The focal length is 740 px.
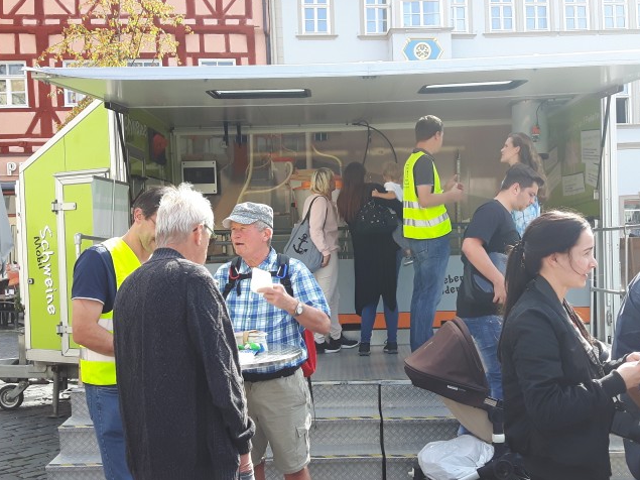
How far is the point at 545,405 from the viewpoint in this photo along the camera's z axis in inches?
92.7

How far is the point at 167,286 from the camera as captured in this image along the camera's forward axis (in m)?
2.40

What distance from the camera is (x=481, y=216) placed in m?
4.25

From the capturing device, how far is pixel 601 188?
6235mm

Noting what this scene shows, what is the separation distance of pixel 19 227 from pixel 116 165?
78.2 inches

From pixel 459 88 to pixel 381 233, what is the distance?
4.72ft

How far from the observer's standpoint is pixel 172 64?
75.5ft

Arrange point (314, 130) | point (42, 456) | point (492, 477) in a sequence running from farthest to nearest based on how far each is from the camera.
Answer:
point (314, 130) → point (42, 456) → point (492, 477)

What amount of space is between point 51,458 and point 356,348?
2895 mm

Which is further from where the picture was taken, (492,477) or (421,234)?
(421,234)

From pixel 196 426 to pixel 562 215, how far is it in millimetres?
1445

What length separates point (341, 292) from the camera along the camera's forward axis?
758 centimetres

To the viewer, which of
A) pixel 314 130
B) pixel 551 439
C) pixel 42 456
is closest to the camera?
pixel 551 439

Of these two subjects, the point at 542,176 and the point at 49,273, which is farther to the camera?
the point at 49,273

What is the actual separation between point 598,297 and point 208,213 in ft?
15.4

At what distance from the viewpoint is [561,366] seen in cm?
244

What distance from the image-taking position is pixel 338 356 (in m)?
6.54

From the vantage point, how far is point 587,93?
21.0 feet

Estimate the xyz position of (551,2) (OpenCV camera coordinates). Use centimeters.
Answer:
(807, -826, 2575)

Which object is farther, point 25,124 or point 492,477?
point 25,124

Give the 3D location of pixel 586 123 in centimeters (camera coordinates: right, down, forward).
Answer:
(234, -102, 648)

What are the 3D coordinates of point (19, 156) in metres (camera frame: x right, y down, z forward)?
(-9.35, -2.58, 23.18)

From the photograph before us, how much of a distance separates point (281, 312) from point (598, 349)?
1.58m
